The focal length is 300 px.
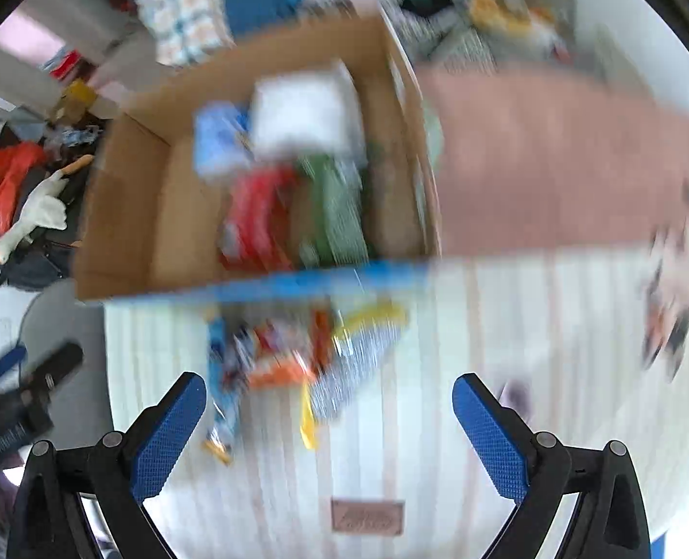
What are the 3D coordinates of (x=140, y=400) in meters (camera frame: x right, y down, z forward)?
(-0.262, 0.155, 0.297)

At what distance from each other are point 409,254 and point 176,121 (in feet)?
1.060

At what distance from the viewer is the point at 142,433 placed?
0.205 feet

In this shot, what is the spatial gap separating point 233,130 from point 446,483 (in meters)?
0.413

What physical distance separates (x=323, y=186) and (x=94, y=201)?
0.254 metres

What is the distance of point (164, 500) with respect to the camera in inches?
10.63

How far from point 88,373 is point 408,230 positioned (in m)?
0.478

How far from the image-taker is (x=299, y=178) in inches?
10.56

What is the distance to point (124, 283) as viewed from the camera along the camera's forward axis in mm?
273

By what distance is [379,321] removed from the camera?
0.253 metres

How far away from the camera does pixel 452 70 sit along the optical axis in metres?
0.274

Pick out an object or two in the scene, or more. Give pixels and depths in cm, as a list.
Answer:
- striped table (379,468): 23.1 cm
- pink rug (548,164): 23.6 cm
- small brown label (367,517): 22.3 cm

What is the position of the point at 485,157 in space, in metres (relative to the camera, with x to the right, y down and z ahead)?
(0.139, -0.120, 0.252)

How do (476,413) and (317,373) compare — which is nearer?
(476,413)

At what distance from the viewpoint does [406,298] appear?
0.824 feet

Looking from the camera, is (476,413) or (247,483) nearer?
(476,413)

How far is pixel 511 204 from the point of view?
0.790 ft

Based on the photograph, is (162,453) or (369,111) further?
(369,111)
